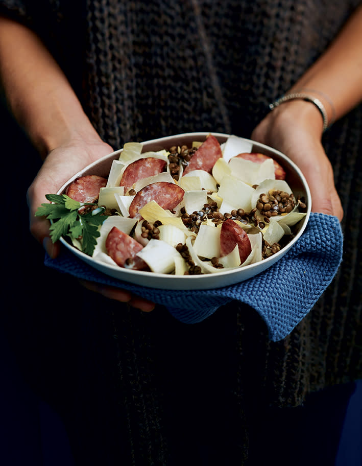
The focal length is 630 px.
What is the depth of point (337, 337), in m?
0.849
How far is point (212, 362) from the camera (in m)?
0.772
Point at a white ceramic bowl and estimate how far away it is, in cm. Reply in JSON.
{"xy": [196, 279], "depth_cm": 54.8}
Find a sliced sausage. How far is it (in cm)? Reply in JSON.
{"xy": [158, 195], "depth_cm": 62.2}
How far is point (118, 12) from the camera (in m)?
0.722
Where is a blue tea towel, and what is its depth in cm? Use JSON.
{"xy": [259, 290], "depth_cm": 58.0}
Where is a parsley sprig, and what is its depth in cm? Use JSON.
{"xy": [72, 220], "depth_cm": 58.9}
